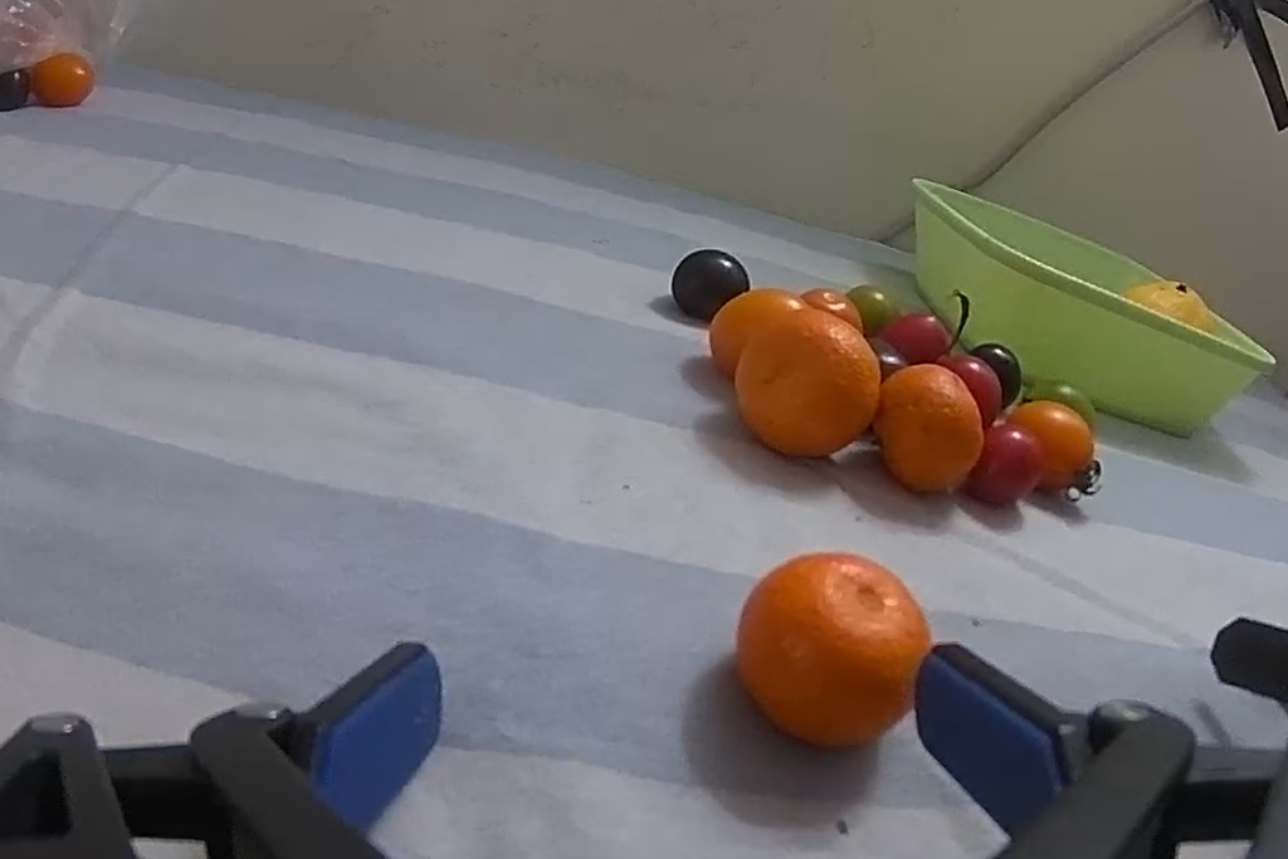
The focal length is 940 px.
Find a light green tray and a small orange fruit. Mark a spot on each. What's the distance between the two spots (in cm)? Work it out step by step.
Light green tray: pixel (1042, 291), depth ≈ 35.6 cm
Small orange fruit: pixel (832, 637), depth ≈ 16.1 cm
Difference in the image plane ≈ 15.1 cm
Depth difference = 35.6 − 16.1 = 19.5 cm
Straight-line distance = √(difference in the image plane² + depth difference²) = √(15.1² + 19.5²) = 24.7 cm
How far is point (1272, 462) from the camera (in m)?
0.424
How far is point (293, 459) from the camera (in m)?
0.195
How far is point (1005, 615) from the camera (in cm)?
22.9
